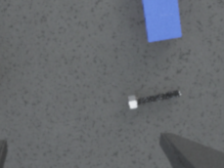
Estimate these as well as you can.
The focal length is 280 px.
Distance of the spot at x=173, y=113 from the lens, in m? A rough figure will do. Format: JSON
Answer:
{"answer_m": 0.22}
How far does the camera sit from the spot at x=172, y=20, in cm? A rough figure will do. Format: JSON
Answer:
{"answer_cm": 19}
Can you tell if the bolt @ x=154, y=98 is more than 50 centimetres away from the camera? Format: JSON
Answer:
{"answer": false}
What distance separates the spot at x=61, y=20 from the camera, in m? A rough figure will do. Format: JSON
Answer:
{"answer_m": 0.21}
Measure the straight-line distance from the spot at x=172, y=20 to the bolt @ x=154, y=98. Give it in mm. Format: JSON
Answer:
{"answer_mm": 56}
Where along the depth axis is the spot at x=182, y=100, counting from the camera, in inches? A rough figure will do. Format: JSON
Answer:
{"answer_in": 9}
